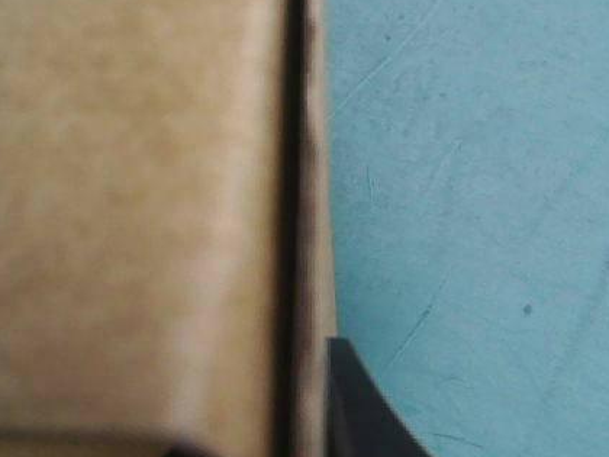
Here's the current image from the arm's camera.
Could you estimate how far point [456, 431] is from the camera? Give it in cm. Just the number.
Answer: 27.1
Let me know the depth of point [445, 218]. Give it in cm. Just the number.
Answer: 27.2
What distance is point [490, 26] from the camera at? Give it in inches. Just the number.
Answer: 10.8
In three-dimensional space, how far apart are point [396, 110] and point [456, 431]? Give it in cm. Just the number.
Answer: 12.2
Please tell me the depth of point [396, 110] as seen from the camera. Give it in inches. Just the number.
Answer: 10.8
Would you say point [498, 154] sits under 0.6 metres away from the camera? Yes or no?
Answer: Yes
